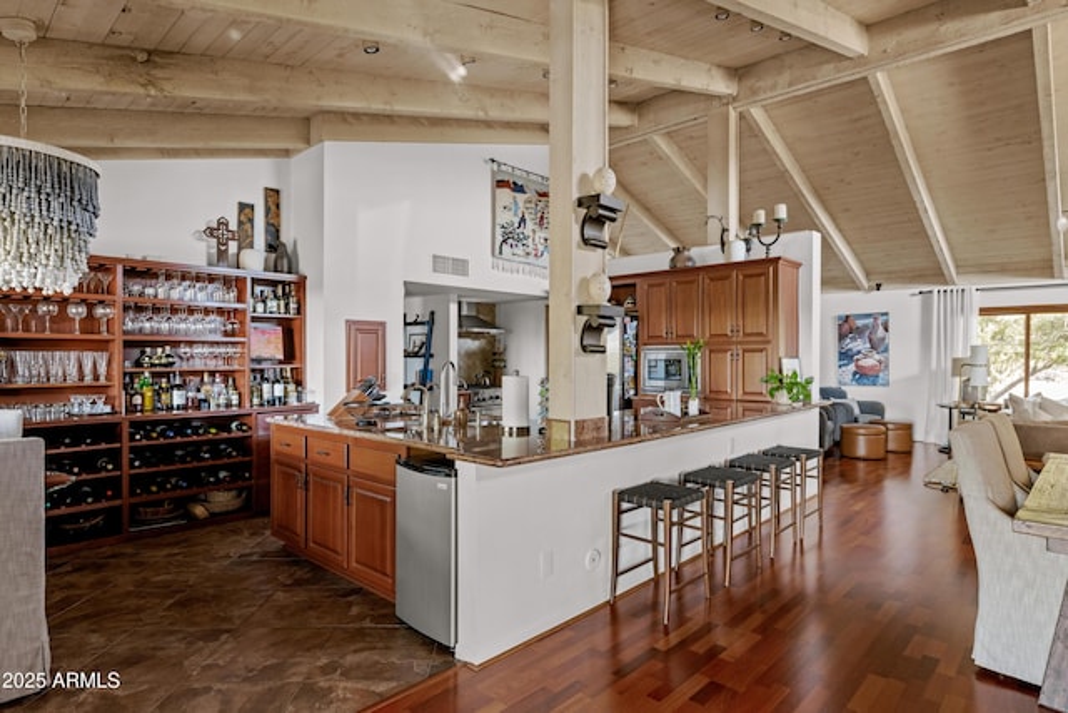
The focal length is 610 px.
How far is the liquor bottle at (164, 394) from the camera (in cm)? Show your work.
Opposite edges: (163, 377), (165, 411)
Physical size: about 27.8 cm
Apparent size = sqrt((165 - 163)^2 + (411 - 377)^2) = 34 px
Distance = focal length * physical size / apparent size = 610 * 27.8 / 34 = 498.8 cm
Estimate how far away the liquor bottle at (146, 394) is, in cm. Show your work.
Opposite edges: (145, 371), (148, 413)
Physical size: about 33.2 cm
Apparent size = sqrt((148 - 145)^2 + (413 - 371)^2) = 42 px
Distance = focal length * physical size / apparent size = 610 * 33.2 / 42 = 482.2 cm
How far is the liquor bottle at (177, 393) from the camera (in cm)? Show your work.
Opposite edges: (178, 372), (177, 411)
Physical size: about 31.7 cm
Apparent size = sqrt((178 - 177)^2 + (411 - 372)^2) = 39 px
Distance = focal length * physical size / apparent size = 610 * 31.7 / 39 = 495.8 cm
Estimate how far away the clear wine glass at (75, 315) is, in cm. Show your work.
Opposite edges: (69, 302), (80, 333)
Physical size: about 23.7 cm
Apparent size = sqrt((80 - 69)^2 + (333 - 302)^2) = 33 px
Distance = focal length * physical size / apparent size = 610 * 23.7 / 33 = 438.1 cm
